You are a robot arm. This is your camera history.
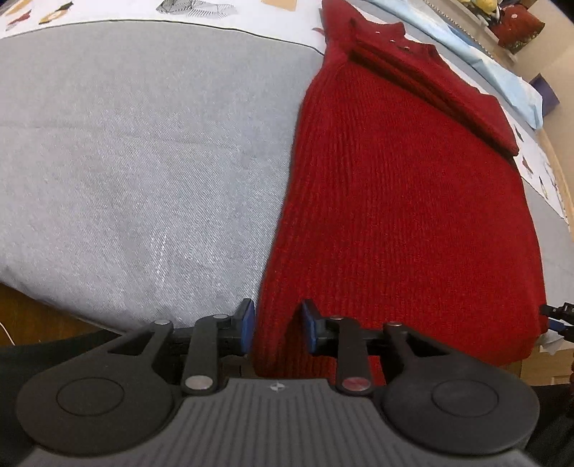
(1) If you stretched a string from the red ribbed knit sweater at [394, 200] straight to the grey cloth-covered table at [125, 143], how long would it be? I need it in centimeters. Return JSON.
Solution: {"answer_cm": 24.0}
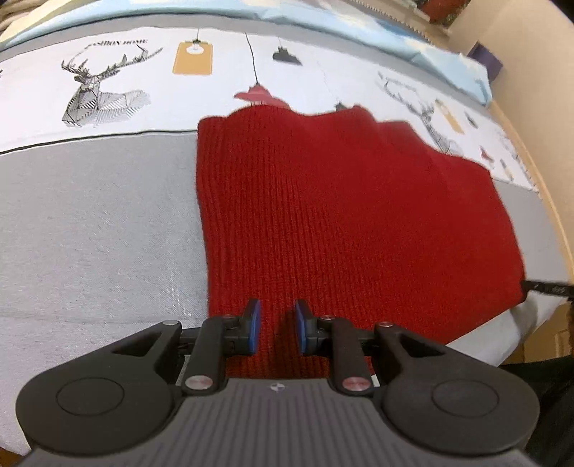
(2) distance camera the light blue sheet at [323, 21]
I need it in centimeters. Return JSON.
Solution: {"answer_cm": 53.0}
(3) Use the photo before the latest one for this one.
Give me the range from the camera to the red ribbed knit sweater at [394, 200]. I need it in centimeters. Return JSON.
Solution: {"answer_cm": 22.5}
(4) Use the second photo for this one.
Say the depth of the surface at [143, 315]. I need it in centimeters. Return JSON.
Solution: {"answer_cm": 18.6}
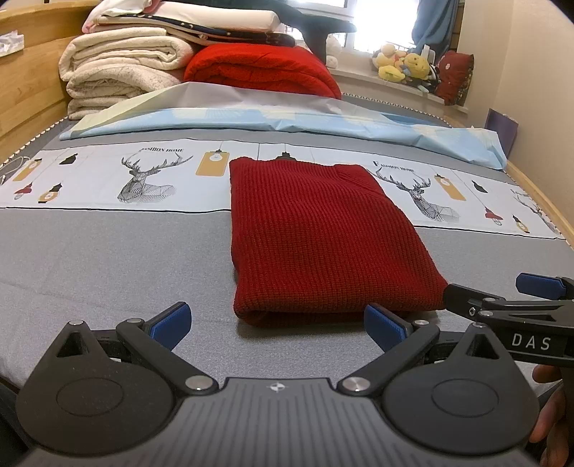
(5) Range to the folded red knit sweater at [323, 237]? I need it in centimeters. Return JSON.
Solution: {"answer_cm": 28.6}
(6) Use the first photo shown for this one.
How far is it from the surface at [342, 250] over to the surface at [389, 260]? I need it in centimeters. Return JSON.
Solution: {"answer_cm": 4.3}
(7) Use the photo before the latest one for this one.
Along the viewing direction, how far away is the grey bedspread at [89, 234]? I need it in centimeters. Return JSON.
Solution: {"answer_cm": 19.6}
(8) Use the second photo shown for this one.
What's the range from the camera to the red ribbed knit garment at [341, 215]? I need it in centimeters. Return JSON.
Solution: {"answer_cm": 23.6}
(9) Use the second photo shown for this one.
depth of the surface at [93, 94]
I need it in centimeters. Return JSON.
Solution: {"answer_cm": 25.5}
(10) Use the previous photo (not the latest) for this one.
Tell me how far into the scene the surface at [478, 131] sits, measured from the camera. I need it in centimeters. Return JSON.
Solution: {"answer_cm": 58.7}
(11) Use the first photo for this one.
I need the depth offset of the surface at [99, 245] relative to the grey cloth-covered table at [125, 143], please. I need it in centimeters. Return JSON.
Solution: {"answer_cm": -2.6}
